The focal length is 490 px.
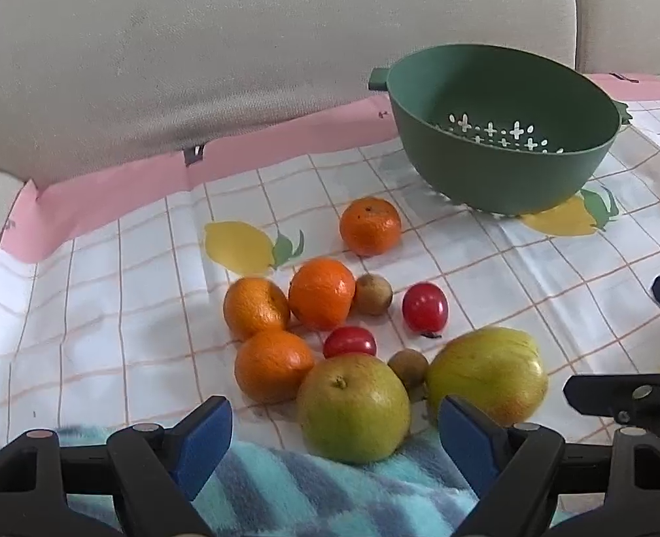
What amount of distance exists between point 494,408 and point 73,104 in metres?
0.500

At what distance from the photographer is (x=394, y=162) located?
0.438 metres

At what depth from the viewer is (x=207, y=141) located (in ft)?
1.713

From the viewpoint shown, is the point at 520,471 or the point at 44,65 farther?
the point at 44,65

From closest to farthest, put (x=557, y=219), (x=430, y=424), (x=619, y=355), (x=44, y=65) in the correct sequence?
1. (x=430, y=424)
2. (x=619, y=355)
3. (x=557, y=219)
4. (x=44, y=65)

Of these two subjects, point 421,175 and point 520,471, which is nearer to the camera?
point 520,471

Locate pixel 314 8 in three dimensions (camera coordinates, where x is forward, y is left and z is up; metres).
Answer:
(0.485, 0.018, 0.287)

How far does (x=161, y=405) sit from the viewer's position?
28.4 cm

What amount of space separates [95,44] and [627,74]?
27.48 inches

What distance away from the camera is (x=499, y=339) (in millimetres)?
254

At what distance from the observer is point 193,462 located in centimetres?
10.4

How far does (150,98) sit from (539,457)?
51.5 centimetres

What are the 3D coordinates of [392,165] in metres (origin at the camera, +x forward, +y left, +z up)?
(0.434, -0.057, 0.094)

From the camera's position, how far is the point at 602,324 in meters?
0.310

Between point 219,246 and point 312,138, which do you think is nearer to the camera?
point 219,246

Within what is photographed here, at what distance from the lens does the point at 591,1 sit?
21.94 inches

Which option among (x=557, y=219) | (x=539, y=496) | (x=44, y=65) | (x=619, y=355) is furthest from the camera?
(x=44, y=65)

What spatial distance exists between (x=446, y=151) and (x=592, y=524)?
0.294m

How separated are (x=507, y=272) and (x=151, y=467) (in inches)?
12.19

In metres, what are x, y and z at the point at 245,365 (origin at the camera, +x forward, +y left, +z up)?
(0.274, 0.049, -0.055)

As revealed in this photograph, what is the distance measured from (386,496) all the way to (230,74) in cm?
45.5

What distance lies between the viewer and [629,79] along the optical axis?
55.8cm

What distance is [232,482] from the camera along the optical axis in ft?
0.585
